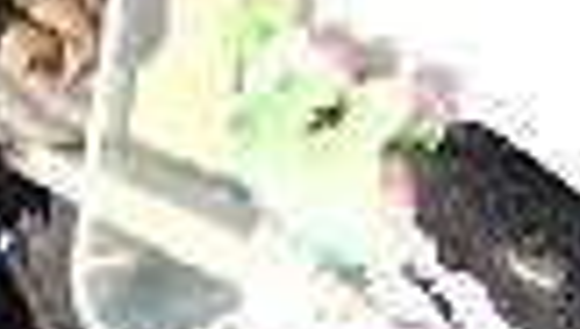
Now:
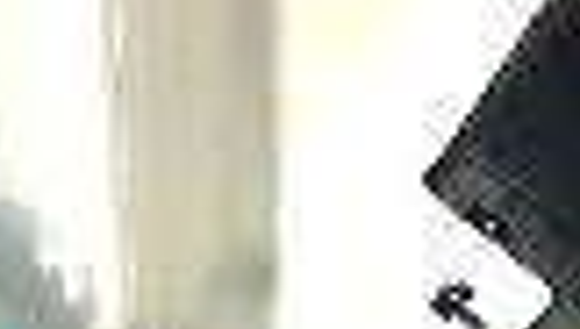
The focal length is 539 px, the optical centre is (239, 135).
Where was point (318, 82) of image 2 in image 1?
out of view
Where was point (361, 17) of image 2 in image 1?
out of view
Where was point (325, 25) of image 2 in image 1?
out of view
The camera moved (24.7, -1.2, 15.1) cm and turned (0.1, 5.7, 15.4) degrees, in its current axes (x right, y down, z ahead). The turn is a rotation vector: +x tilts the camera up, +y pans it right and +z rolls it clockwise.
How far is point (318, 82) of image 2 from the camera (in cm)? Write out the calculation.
Match in image 1: out of view, so can't triangulate
Estimated depth ~ 15.6 cm
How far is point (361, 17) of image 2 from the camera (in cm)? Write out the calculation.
Match in image 1: out of view, so can't triangulate
Estimated depth ~ 14.7 cm
